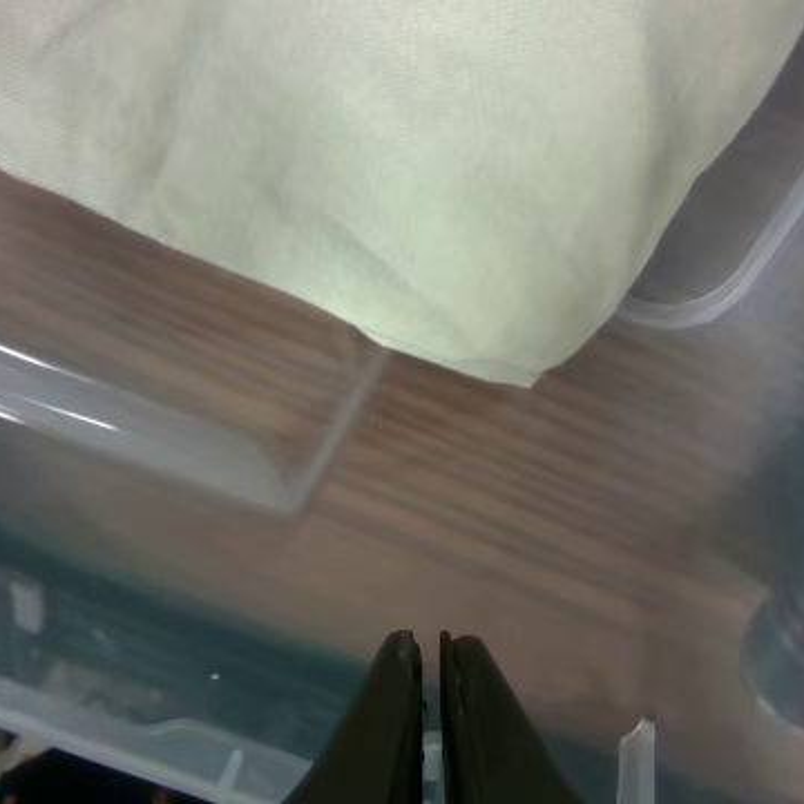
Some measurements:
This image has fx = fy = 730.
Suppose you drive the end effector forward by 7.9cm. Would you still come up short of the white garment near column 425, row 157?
no
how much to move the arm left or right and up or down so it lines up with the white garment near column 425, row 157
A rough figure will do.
0cm to the left and 6cm up, then it's aligned.
